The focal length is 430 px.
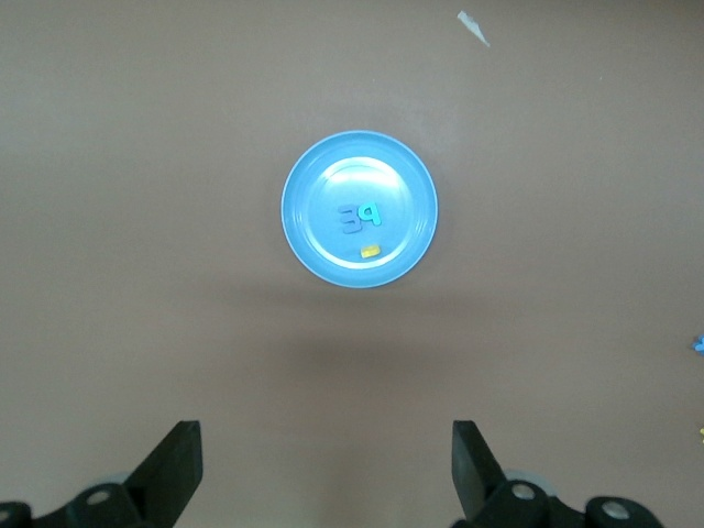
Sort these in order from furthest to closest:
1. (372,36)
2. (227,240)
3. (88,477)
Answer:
(88,477) > (227,240) > (372,36)

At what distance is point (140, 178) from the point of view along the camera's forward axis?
0.565 meters

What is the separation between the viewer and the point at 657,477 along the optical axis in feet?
1.990

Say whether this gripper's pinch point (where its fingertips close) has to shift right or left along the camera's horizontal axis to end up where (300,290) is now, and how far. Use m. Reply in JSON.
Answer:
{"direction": "left", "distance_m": 0.064}

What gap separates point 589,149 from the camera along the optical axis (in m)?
0.537

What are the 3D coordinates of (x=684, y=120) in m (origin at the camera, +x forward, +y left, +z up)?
(0.527, -0.410, 0.185)

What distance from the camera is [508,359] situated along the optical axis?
0.585 metres

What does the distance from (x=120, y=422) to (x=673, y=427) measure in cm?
79.5

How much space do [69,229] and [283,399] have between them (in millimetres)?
377

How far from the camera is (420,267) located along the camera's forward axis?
57.0 cm

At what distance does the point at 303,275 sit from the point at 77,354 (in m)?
0.351

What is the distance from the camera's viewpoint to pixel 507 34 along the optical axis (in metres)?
0.519

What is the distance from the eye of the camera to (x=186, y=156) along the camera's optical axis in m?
0.558

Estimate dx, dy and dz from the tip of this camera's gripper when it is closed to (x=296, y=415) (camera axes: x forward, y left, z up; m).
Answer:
(0.446, 0.074, -0.148)

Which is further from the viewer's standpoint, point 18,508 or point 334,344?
point 334,344

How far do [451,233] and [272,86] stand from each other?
0.978ft

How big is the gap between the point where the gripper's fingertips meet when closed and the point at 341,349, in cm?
43.1

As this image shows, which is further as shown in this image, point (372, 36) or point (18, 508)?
point (372, 36)

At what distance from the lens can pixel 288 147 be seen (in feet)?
1.809

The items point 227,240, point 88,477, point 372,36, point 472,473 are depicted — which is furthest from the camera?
point 88,477

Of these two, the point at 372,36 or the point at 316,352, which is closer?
the point at 372,36

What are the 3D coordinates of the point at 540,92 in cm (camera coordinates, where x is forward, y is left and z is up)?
(52.8, -23.1, 22.0)

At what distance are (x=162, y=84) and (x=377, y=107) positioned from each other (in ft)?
0.916

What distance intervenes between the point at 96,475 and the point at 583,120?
33.49 inches

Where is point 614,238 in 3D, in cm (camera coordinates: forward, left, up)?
(55.4, -33.9, 4.0)

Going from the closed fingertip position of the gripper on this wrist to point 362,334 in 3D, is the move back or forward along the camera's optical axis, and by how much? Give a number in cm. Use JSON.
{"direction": "forward", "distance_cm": 42.3}

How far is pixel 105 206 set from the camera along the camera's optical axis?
573 millimetres
